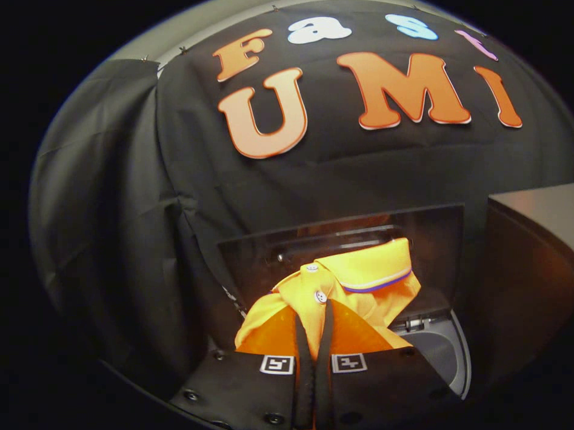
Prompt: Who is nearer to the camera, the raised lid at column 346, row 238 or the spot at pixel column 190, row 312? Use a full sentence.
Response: Of the two, the raised lid at column 346, row 238 and the spot at pixel column 190, row 312, the one nearest the camera is the raised lid at column 346, row 238.

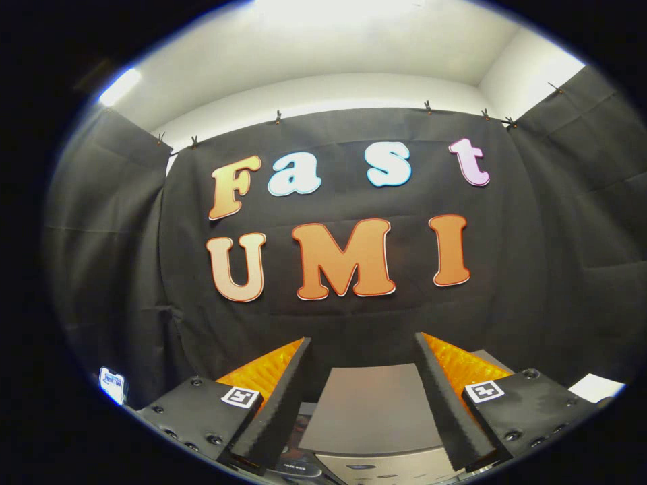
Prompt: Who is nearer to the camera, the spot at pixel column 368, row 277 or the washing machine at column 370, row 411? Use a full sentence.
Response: Of the two, the spot at pixel column 368, row 277 and the washing machine at column 370, row 411, the one nearest the camera is the washing machine at column 370, row 411.

